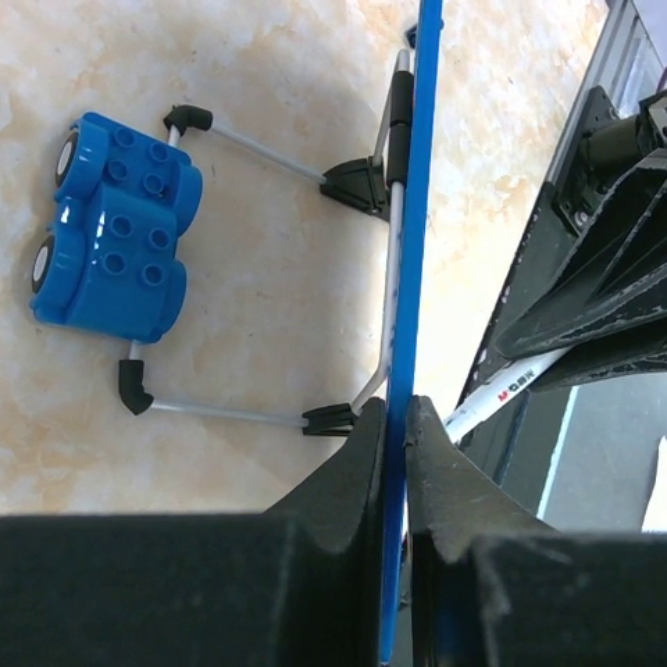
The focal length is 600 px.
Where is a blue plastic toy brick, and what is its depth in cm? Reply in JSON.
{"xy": [109, 270], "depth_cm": 23.5}
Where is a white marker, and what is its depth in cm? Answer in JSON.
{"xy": [521, 371], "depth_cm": 20.3}
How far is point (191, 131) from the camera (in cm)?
31.4
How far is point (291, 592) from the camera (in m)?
0.036
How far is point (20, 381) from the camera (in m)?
0.245
